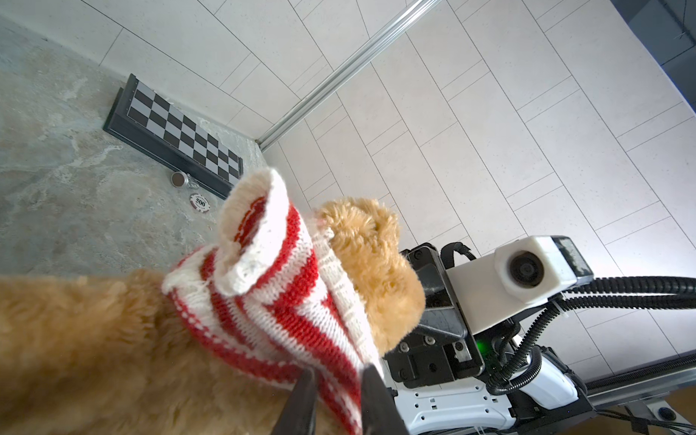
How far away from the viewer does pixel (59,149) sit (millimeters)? 327mm
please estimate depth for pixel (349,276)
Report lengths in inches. 4.3in
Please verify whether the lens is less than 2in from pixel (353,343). Nope
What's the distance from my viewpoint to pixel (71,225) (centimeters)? 29.5cm
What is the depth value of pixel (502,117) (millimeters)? 703mm
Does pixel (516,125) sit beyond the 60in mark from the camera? Nope
